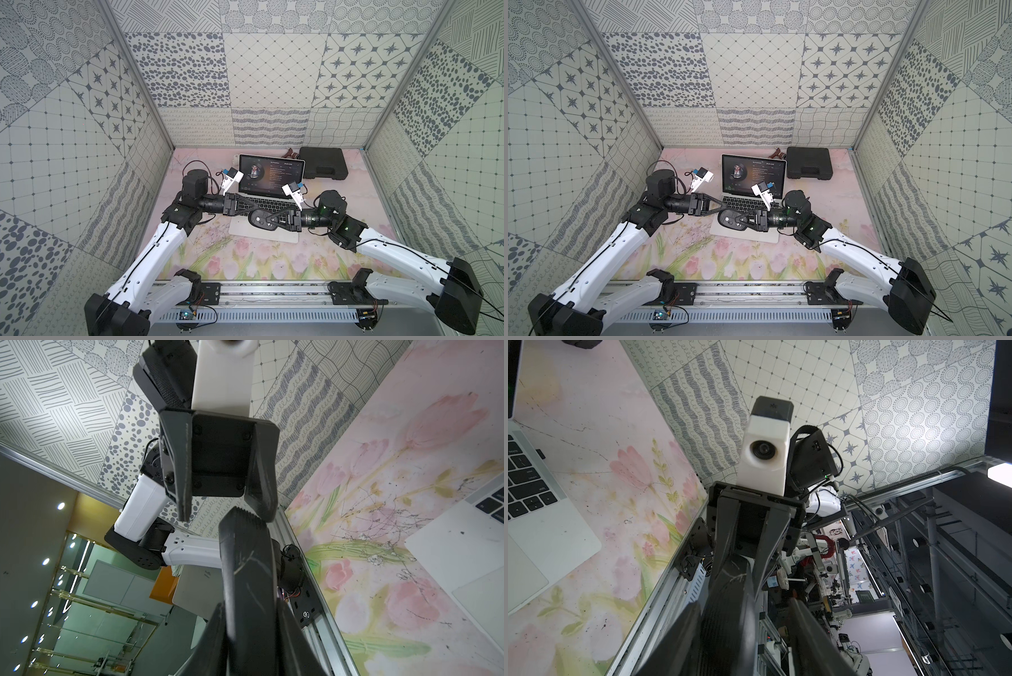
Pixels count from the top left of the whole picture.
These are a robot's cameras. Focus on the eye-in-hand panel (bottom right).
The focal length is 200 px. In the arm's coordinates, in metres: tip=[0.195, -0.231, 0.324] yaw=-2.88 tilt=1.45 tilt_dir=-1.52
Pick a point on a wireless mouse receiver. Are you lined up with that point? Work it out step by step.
Wireless mouse receiver: pixel (540, 453)
Spot straight below the gripper: (729, 616)
Gap right in the picture: about -0.122 m
Gap up in the picture: about 0.236 m
Picture right, in the arm's axes = (cos(yaw), sin(yaw)) = (cos(-2.88), sin(-2.88)) = (-0.966, -0.259)
Picture up, in the arm's axes = (-sin(yaw), cos(yaw)) = (0.259, -0.966)
Move = gap right * picture right + gap up * picture up = -0.122 * (-0.966, -0.259) + 0.236 * (0.259, -0.966) = (0.179, -0.196) m
Target = tip + move = (0.195, -0.231) + (0.179, -0.196) = (0.374, -0.427) m
Distance to move = sqrt(0.179^2 + (-0.196)^2) = 0.265 m
Lined up (within 0.02 m)? 0.265 >= 0.02, so no
